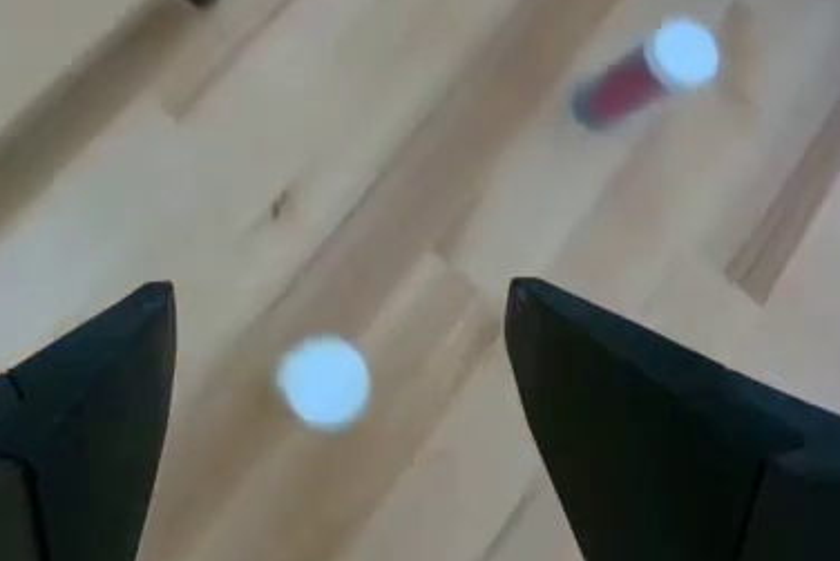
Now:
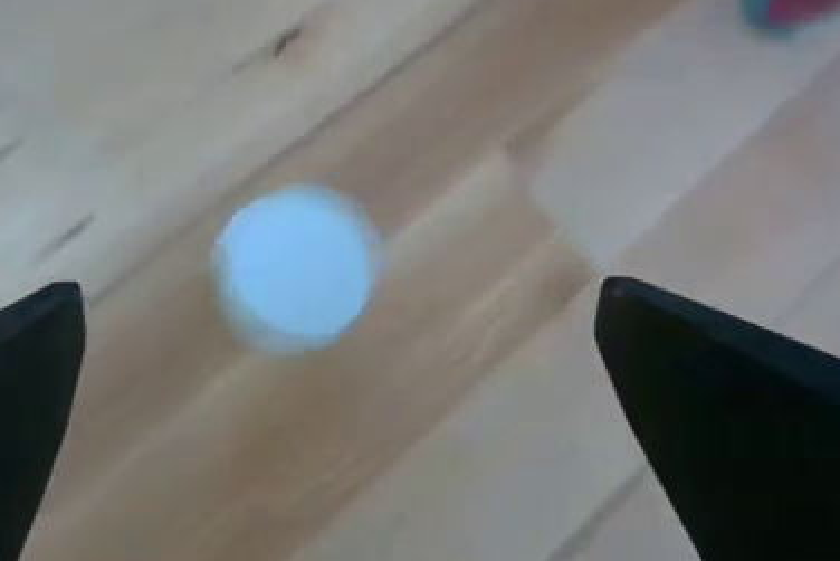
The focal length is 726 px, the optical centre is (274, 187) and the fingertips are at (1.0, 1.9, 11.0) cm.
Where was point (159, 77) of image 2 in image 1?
[201, 249]
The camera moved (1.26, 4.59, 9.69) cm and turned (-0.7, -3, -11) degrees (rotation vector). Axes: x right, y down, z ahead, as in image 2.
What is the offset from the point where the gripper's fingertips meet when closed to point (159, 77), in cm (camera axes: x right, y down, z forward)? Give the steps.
Match in image 1: (201, 249)
Lens distortion: small
Corrected for the turn = (201, 249) rotated by (0.7, 3, 11) degrees = (229, 229)
Shift in y = 229 - 77 = 152 px
Pixels from centre = 229 - 187 = 42 px
Depth = (focal length * move down - pixels from centre * move ahead) / shift = (726 * 4.59 - 42 * 9.69) / 152 = (3332.34 - 406.98) / 152 = 2925.36 / 152 = 19.2 cm
Right of the camera = (x - centre x) * depth / focal length = (159 - 274) * 19.2 / 726 = -3.0 cm
Down from the camera = (y - centre y) * depth / focal length = (77 - 187) * 19.2 / 726 = -2.9 cm
Offset = (right, down, depth) - fingertips = (-3.0, -2.9, 19.2) - (1.0, 1.9, 11.0) = (-4.0, -4.8, 8.2) cm
Would the fingertips close on that exact spot? no
